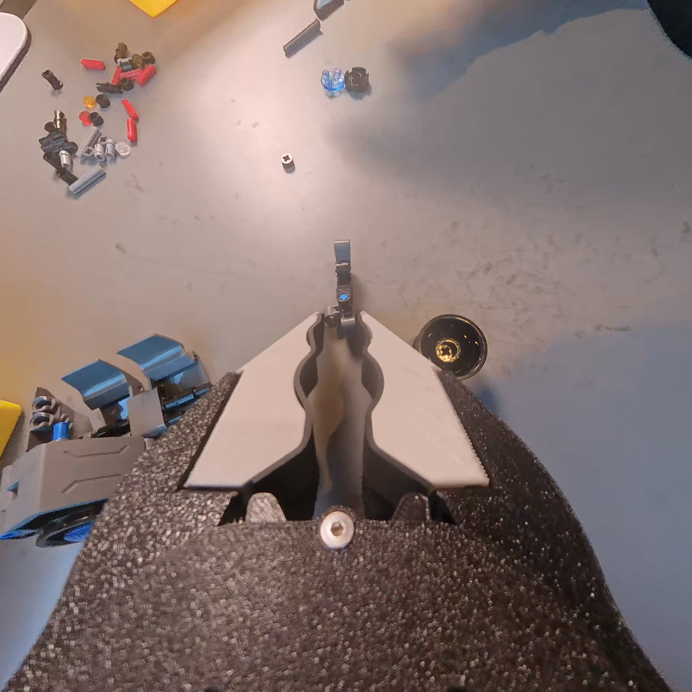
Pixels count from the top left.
From where this photo was taken, how far away is the black wheel near (451, 346)? No need to be exact. Answer: 0.14m
Please tell me the depth of the blue pin near (342, 296) as seen from the camera. No need to be exact. Answer: 0.14m
Which one is deeper in the image, the spot at (398, 677) or the spot at (228, 300)? Answer: The spot at (228, 300)
please estimate depth for the spot at (340, 17)
No need to be exact. Answer: 0.21m
Calculate the distance from the blue pin near (342, 296) to the black wheel near (451, 346). No need to be exact. Answer: 0.06m
Give me the direct distance from the spot at (398, 677) to the spot at (373, 381). No need to be exact. Answer: 0.07m
The spot at (373, 381) or the spot at (319, 403): which one is farther away from the camera? Answer: The spot at (319, 403)
